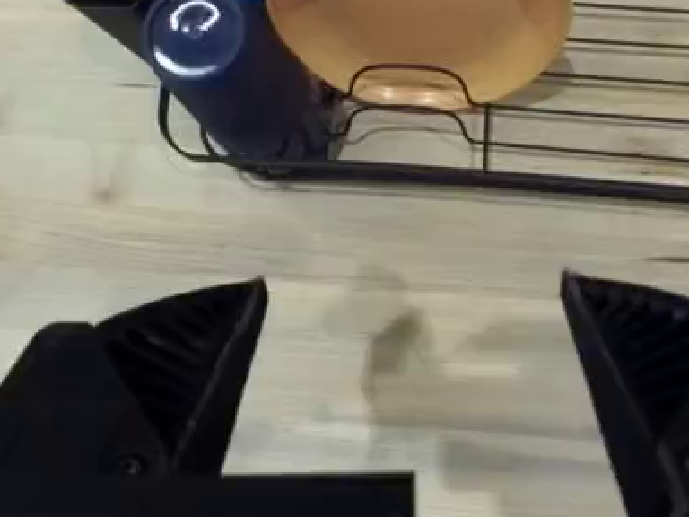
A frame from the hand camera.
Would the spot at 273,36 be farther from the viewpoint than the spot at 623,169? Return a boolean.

false

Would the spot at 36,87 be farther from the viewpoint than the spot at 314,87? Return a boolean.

true

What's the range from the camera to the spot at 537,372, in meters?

That's 0.424 m.

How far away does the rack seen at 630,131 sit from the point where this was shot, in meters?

The rack seen at 630,131 sits about 0.436 m away.

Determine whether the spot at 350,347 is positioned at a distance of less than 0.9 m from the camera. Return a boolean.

true

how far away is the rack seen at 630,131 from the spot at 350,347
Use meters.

Roughly 0.243 m.

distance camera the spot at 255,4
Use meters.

It's about 0.419 m away.

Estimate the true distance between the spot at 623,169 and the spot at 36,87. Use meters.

The distance is about 0.429 m.

